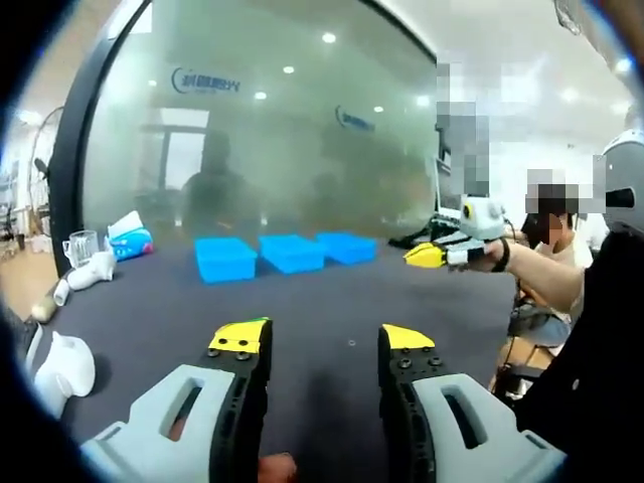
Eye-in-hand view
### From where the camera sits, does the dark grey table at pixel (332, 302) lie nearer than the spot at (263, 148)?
Yes

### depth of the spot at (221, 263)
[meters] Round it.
0.36 meters

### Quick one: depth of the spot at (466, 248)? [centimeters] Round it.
28 centimeters

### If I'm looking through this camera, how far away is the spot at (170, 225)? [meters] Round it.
0.51 meters

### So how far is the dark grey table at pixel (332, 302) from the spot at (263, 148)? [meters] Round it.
0.54 meters

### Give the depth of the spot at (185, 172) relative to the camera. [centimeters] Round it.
51 centimeters

